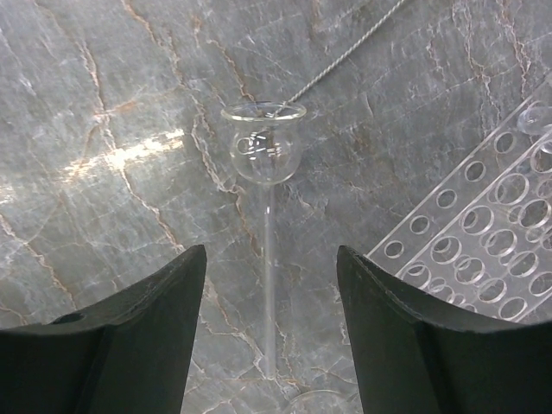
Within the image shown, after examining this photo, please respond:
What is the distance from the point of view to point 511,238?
160mm

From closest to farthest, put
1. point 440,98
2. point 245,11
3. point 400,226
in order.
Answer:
1. point 245,11
2. point 440,98
3. point 400,226

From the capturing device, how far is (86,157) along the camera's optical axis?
157 mm

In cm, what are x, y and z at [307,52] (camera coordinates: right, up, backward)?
(1.4, 6.8, -14.7)

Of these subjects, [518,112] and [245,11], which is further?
[518,112]

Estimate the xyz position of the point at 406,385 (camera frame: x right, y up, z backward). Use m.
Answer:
(0.028, -0.039, -0.073)

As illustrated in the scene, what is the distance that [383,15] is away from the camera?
5.67 inches

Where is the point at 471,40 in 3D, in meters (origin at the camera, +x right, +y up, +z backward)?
(0.088, 0.075, -0.151)

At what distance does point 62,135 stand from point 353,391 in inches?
9.29

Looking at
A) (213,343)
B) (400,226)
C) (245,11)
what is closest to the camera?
(245,11)

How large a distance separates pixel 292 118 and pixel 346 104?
2.6 centimetres

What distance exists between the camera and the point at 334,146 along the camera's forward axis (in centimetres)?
16.5

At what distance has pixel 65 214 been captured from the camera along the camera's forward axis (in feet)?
0.548

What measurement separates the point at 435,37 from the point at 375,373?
141 millimetres

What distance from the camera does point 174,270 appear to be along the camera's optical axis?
0.110 m

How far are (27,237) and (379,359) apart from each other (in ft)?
0.577

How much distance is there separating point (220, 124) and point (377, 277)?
0.098m

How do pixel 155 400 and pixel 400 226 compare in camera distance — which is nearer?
pixel 155 400

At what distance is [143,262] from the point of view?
18.1 cm

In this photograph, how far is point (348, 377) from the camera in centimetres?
22.8

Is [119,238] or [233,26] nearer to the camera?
[233,26]

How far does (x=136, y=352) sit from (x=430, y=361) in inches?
2.38

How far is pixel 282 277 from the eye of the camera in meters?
0.192
